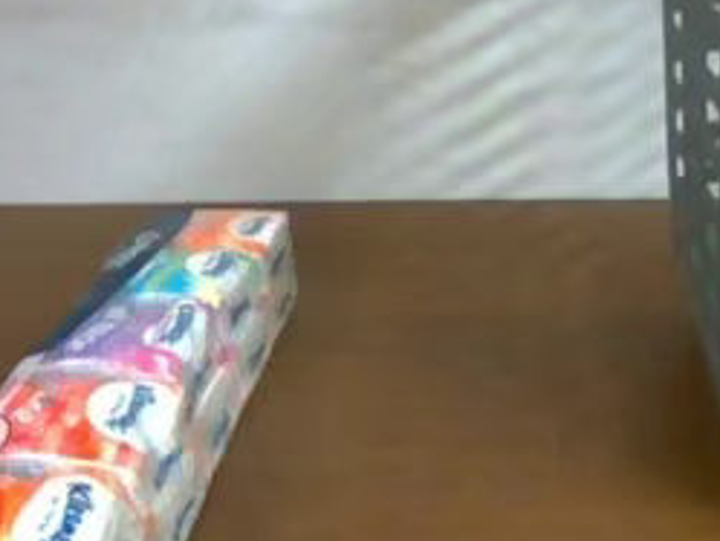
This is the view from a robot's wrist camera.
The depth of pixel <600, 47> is fifty-seven centimetres.
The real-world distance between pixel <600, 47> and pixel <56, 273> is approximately thirty-four centimetres.
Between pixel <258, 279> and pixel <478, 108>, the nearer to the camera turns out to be pixel <258, 279>.
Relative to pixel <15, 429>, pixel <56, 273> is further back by twenty-five centimetres.
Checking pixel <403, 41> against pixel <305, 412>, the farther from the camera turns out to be pixel <403, 41>.
